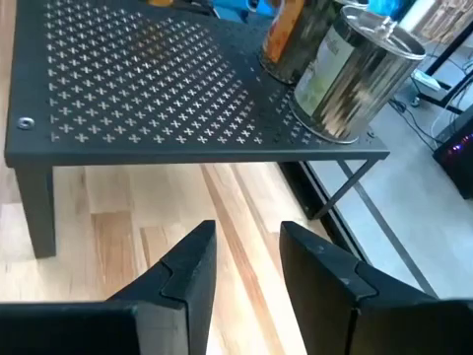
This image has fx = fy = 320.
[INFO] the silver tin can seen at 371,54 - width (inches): 2.8
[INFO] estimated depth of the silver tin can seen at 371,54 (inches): 9.2
